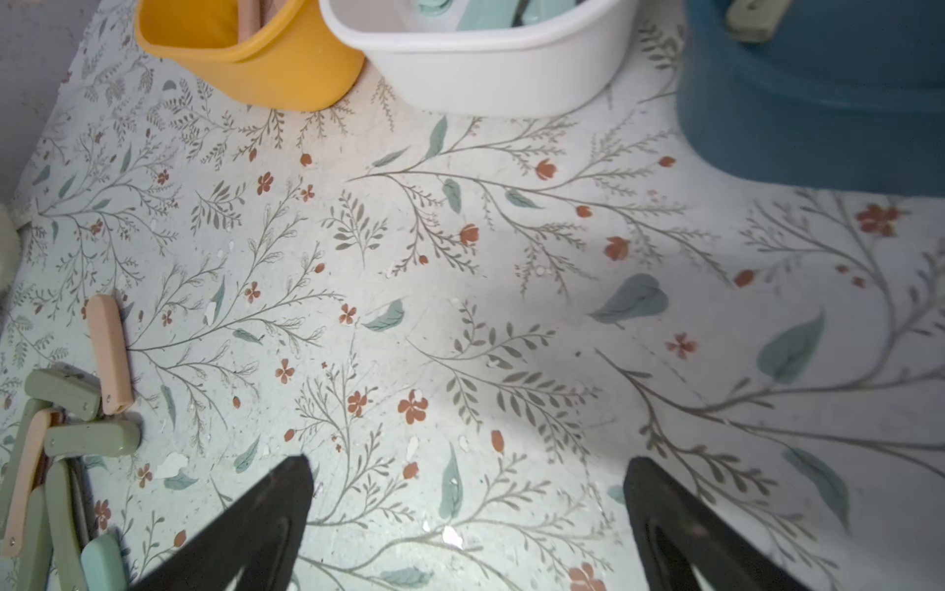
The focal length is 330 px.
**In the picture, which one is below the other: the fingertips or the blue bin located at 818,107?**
the fingertips

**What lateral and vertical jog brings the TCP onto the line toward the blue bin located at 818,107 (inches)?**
3.8 to the right, 3.5 up

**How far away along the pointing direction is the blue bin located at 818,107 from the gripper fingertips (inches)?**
1.6

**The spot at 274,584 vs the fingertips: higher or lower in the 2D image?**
lower

